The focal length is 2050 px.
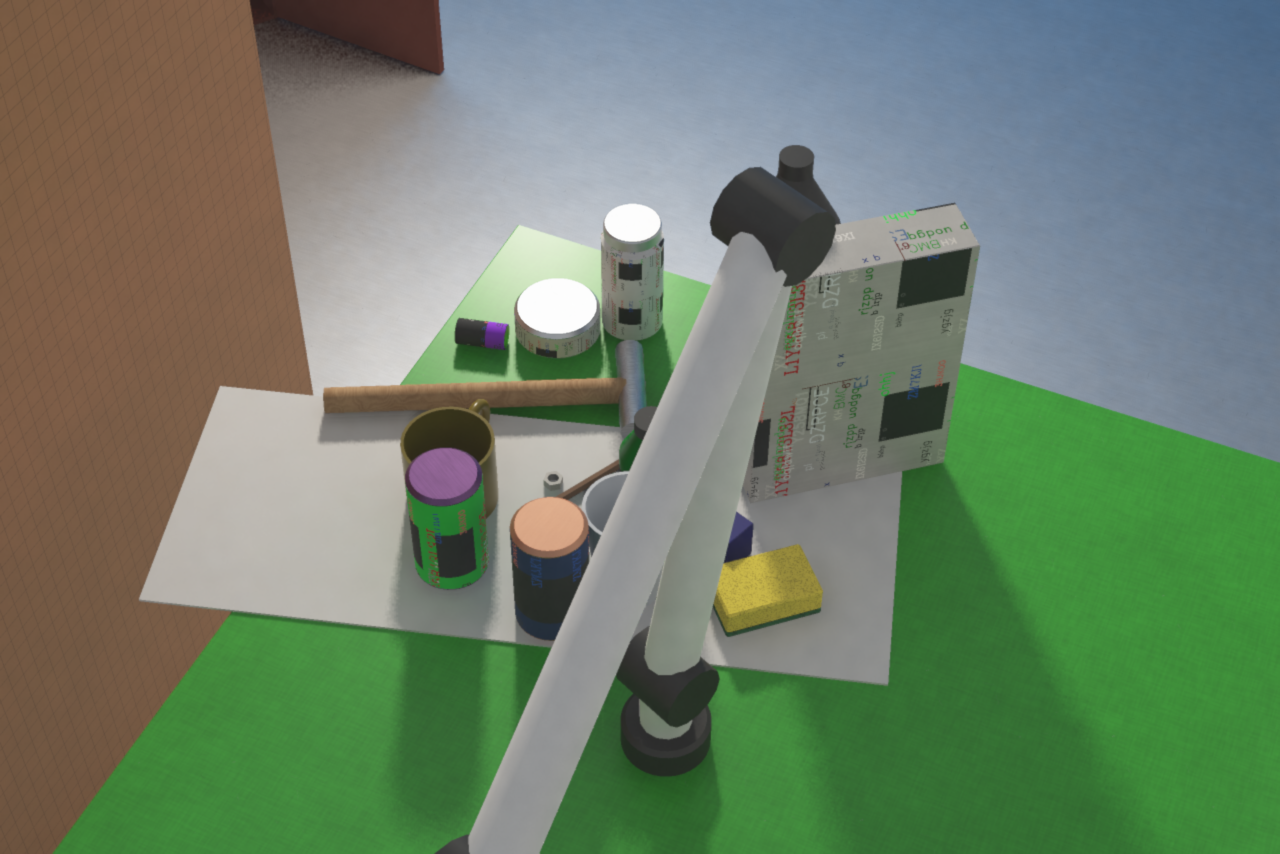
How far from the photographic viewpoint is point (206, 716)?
5.675ft

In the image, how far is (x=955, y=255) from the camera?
1724 mm

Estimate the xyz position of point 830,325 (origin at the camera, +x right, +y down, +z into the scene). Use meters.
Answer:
(0.162, -0.086, 1.744)

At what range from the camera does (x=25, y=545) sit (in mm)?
2038

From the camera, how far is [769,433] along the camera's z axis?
182.4 centimetres

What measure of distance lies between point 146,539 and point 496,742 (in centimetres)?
70.8

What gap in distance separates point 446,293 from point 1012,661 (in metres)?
1.523

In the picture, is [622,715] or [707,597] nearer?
[707,597]

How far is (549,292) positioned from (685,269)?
113.0 centimetres

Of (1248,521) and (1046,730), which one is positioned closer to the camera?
(1046,730)

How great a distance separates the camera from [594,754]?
1.706 metres

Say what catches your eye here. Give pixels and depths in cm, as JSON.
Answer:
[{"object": "box", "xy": [868, 356], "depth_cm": 178.6}, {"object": "can", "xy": [547, 562], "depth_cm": 169.8}]

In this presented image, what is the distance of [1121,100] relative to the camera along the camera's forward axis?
3.431 metres

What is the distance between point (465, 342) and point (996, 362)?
3.981 ft

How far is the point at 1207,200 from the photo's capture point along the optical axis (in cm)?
326.0

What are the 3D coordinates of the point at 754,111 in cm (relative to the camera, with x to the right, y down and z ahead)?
(19.0, -52.3, 340.7)

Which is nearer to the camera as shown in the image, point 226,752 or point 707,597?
point 707,597

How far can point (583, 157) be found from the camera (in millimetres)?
3324
